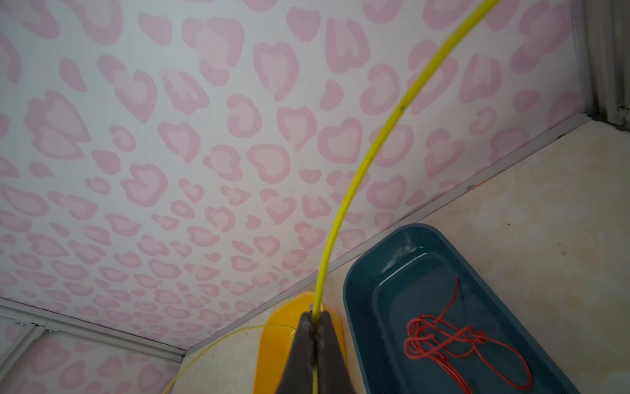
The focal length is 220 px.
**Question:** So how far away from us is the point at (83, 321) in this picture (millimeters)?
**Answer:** 647 mm.

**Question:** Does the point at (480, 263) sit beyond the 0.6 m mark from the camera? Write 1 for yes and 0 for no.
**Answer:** 0

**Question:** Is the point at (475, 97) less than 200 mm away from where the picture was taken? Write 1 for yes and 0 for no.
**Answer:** 0

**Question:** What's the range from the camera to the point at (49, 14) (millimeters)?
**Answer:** 255 mm.

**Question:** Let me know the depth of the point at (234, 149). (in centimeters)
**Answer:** 35.2 cm.

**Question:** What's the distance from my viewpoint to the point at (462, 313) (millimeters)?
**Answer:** 274 mm.

